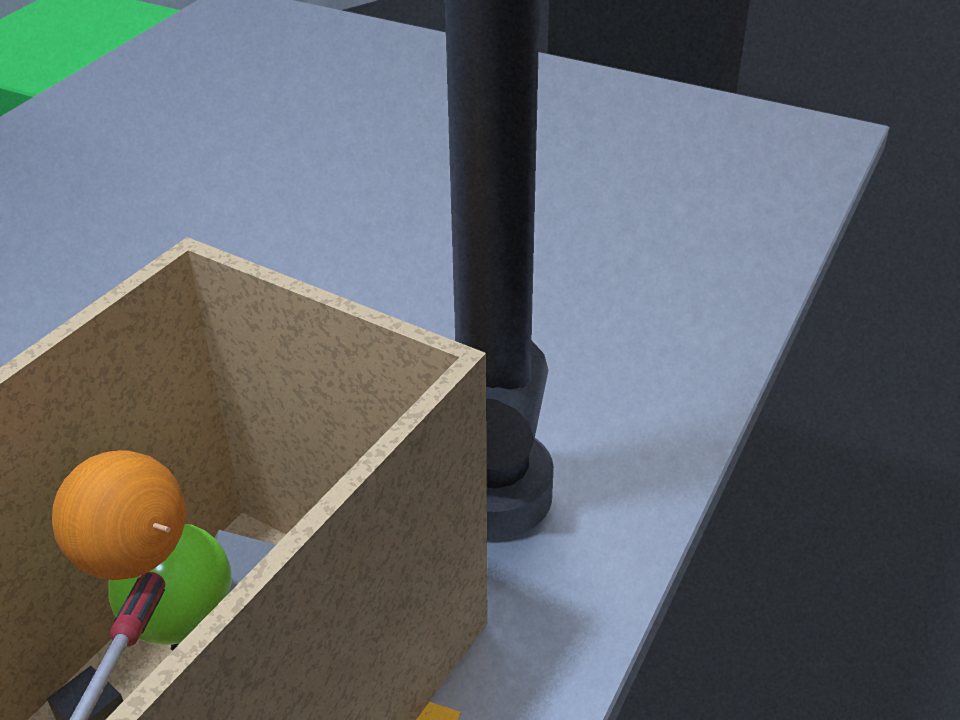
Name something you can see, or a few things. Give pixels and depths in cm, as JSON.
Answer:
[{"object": "screwdriver", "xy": [123, 636], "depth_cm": 53.2}]

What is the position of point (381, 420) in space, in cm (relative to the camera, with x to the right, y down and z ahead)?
(-5.5, 3.4, 64.0)

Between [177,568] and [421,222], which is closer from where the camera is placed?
[177,568]

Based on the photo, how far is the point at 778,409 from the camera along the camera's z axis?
2.106 metres

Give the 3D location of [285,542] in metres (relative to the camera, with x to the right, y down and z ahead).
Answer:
(-0.082, 0.076, 0.483)

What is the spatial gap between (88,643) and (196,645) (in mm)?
283

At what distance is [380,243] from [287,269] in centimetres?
8.8

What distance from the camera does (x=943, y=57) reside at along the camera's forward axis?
3.200 metres

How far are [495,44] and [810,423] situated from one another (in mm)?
1649

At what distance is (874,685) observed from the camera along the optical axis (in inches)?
65.26

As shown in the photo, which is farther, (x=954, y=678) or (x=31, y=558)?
(x=954, y=678)

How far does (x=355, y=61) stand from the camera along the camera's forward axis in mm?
1324

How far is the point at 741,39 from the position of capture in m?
2.260

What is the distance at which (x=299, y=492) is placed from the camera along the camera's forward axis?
73.2cm

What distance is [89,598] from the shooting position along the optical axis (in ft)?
2.220

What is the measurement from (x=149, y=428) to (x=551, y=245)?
46.9 cm

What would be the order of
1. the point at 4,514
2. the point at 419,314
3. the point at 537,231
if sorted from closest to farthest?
1. the point at 4,514
2. the point at 419,314
3. the point at 537,231

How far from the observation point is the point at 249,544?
671mm
